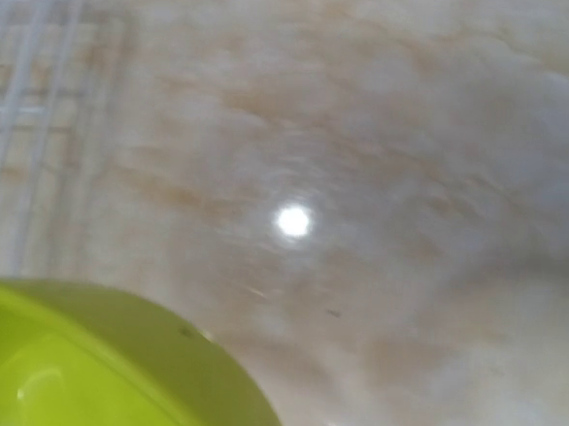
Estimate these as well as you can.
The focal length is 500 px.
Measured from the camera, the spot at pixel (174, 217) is 22 cm away.
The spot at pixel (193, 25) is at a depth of 24 cm.
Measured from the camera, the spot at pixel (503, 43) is 21 cm away.
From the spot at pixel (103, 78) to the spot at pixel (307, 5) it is 11 cm.
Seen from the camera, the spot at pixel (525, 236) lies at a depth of 20 cm.
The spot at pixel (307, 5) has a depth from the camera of 23 cm.
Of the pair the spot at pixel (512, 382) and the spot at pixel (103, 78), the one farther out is the spot at pixel (103, 78).
